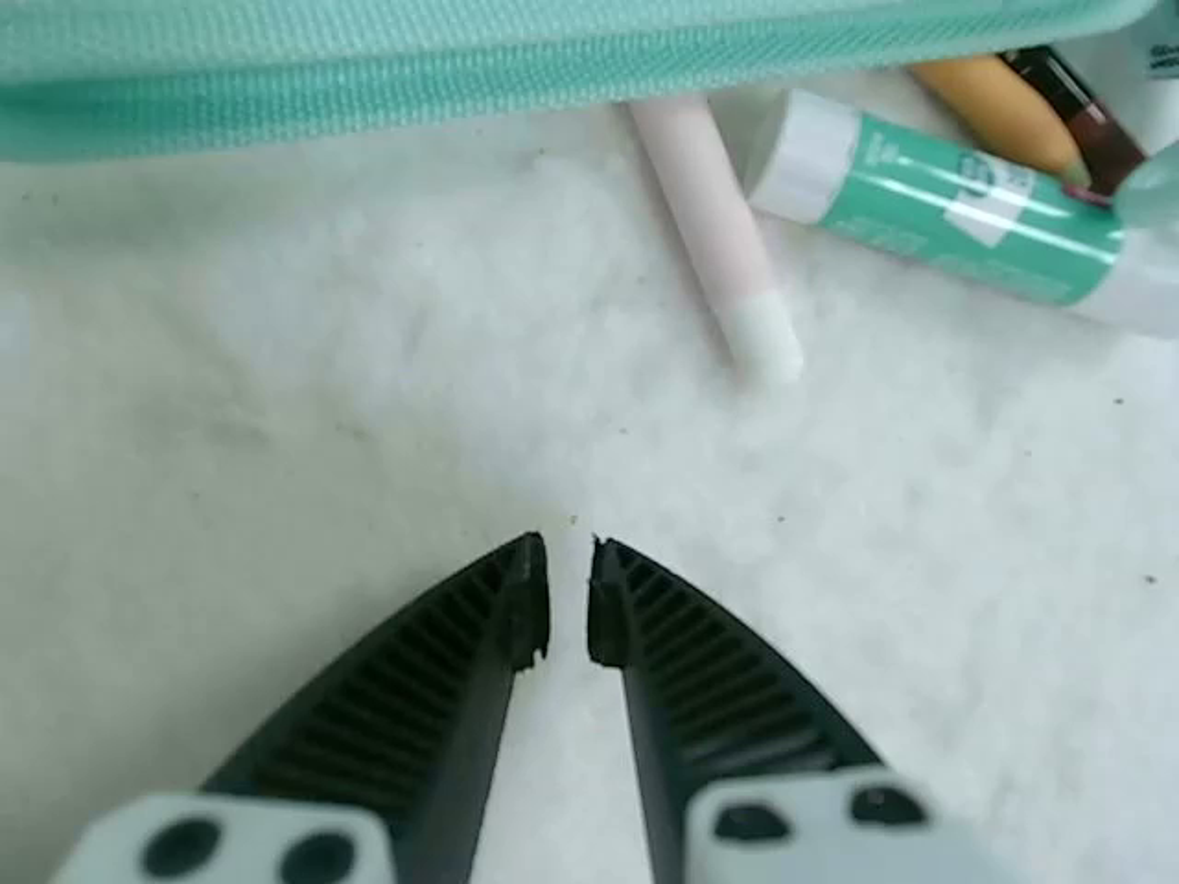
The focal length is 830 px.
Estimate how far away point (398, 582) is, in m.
0.153
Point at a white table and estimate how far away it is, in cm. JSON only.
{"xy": [240, 424], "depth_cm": 15.0}
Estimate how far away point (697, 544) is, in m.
0.166
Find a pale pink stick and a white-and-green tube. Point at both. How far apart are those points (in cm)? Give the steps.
Pale pink stick: at (710, 240), depth ≈ 16.0 cm
White-and-green tube: at (942, 201), depth ≈ 16.1 cm
Gap in the image plane ≈ 4.6 cm
Depth gap = 16.1 - 16.0 = 0.1 cm
Total distance = sqrt(gap in the image plane^2 + depth gap^2) = sqrt(4.6^2 + 0.1^2) = 4.6 cm
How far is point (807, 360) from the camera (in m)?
0.173
